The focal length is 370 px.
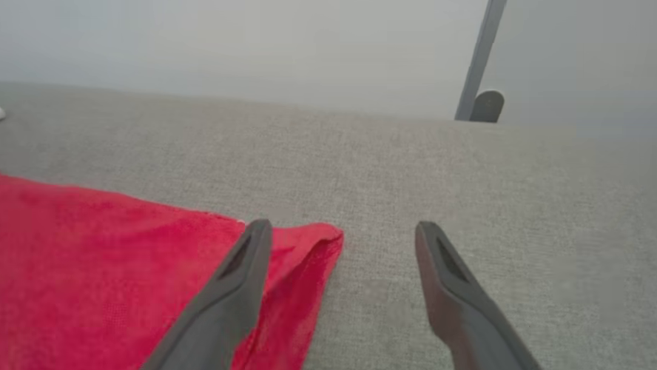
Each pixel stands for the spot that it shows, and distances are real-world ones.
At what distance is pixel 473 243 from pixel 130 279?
0.182 meters

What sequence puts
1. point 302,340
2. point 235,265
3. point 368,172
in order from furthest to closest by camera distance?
1. point 368,172
2. point 302,340
3. point 235,265

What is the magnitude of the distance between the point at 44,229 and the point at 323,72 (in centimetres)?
37.3

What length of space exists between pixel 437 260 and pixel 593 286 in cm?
15.6

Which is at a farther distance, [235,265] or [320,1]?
[320,1]

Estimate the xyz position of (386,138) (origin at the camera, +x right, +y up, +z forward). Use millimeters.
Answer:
(45, 37, 283)

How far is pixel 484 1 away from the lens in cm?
41.6

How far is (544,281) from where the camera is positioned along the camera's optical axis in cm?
19.3

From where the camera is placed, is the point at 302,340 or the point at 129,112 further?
the point at 129,112

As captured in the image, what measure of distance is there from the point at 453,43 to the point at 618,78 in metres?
0.320

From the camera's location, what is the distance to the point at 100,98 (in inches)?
12.64

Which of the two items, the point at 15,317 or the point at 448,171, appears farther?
the point at 448,171

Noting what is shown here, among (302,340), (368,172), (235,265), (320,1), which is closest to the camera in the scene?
(235,265)

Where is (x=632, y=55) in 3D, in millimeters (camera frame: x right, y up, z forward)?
(463, 197, 524)

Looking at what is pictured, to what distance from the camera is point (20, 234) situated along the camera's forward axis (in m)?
0.197

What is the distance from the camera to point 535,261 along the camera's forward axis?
0.202 m

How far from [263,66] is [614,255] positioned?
43.5 cm

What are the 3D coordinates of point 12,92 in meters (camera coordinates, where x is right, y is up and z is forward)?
(-0.292, 0.085, 0.331)

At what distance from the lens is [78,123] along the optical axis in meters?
0.289

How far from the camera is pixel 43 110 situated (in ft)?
0.998

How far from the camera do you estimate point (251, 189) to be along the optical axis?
23.1 centimetres

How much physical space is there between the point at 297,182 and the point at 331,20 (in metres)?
0.287

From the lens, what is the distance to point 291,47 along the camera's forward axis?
1.546 feet
